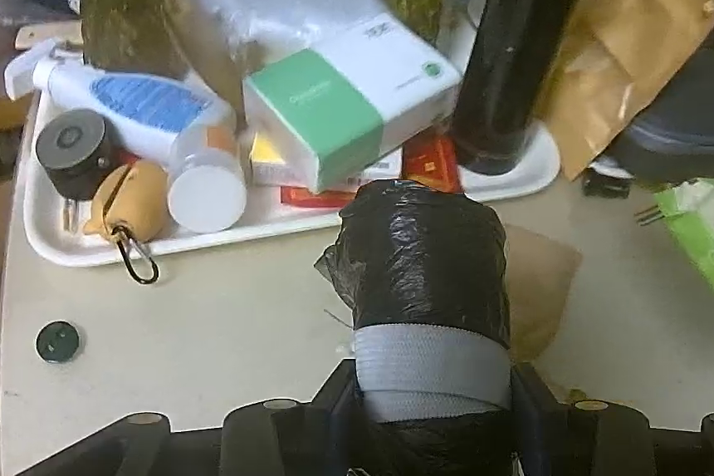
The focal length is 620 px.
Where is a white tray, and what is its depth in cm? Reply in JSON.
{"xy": [266, 218], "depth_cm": 42.7}
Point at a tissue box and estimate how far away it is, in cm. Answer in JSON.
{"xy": [339, 102], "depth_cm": 40.1}
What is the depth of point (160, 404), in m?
0.333
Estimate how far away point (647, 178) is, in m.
0.505
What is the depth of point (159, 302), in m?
0.377
